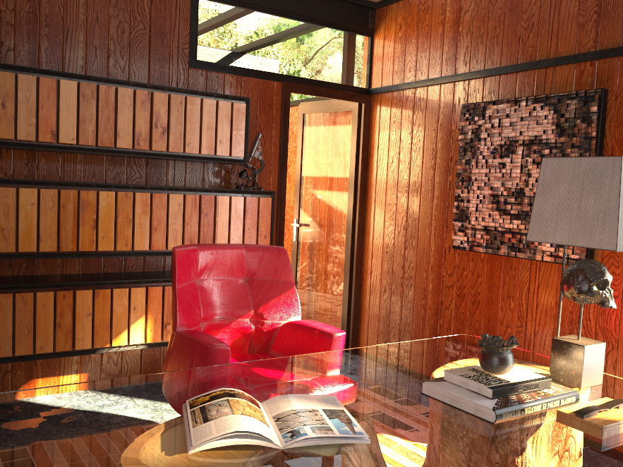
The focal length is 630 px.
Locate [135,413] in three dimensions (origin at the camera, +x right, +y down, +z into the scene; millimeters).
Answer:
(-449, 459, 1601)

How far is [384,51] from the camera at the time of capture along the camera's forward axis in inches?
174

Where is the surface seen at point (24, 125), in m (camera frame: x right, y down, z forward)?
(-1.38, -0.52, 3.03)

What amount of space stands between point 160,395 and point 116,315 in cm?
172

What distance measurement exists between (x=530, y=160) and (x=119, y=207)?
7.17ft

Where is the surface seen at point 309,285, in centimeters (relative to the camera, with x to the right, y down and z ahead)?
(-2, 41, 499)

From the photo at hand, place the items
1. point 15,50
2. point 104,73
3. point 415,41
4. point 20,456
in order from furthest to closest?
point 415,41
point 104,73
point 15,50
point 20,456

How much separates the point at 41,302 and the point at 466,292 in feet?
7.78

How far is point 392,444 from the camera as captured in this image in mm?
1473

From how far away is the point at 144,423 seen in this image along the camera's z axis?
1.53 m

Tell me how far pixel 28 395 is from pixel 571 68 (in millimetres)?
2869

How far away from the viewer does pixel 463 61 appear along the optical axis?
3.80 m

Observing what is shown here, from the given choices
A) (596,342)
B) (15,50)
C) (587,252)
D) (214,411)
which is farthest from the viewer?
(15,50)

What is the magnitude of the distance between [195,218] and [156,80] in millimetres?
859

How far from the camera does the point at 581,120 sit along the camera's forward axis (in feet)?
10.0

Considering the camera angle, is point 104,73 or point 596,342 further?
point 104,73

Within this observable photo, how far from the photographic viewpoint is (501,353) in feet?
6.02

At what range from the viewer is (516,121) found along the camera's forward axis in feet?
11.1

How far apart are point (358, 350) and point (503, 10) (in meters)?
2.28

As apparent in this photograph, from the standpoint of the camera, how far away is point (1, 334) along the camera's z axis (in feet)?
10.0

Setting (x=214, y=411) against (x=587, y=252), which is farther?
(x=587, y=252)

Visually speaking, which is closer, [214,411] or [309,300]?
[214,411]

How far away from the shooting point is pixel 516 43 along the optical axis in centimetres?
347
